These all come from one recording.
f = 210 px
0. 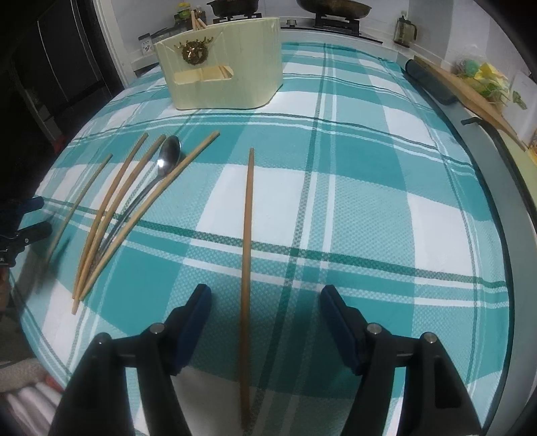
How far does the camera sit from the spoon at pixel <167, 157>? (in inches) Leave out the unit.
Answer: 7.2
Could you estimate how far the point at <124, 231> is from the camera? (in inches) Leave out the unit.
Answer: 6.2
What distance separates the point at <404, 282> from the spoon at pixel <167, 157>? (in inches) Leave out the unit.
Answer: 9.4
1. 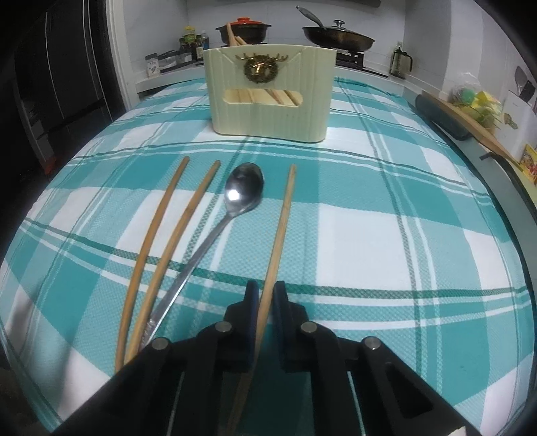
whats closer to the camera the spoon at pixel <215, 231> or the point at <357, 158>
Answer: spoon at pixel <215, 231>
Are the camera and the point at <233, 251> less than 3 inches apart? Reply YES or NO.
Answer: NO
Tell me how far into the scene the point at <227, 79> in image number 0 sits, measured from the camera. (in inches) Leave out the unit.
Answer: 7.9
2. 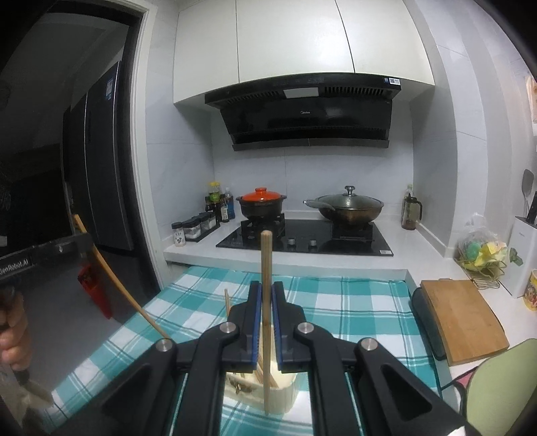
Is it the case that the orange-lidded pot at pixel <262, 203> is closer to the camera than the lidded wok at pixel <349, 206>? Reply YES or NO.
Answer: NO
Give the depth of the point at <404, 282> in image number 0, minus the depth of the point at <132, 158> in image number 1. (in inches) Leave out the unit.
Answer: -4.6
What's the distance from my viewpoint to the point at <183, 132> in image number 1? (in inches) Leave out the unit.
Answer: 10.6
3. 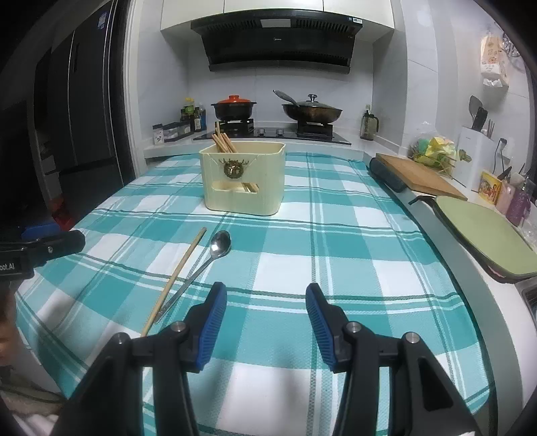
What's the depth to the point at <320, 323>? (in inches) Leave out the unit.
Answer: 3.4
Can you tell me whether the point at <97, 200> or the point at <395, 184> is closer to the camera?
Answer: point at <395, 184>
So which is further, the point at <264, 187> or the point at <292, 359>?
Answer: point at <264, 187>
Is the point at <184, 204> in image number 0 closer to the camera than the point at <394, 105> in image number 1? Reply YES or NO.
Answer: YES
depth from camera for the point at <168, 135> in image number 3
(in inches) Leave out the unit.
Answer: 35.9
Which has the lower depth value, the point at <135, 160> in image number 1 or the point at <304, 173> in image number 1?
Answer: point at <304, 173> in image number 1
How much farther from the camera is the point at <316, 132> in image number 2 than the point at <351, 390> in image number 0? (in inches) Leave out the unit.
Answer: 34.0
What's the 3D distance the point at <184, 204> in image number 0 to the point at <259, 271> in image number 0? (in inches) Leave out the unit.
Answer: 3.5
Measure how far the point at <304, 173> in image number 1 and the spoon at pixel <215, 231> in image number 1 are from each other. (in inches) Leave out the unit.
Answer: 4.2
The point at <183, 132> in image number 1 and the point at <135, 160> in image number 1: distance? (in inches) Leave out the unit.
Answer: 3.3
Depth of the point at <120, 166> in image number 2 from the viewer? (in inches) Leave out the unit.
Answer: 28.4
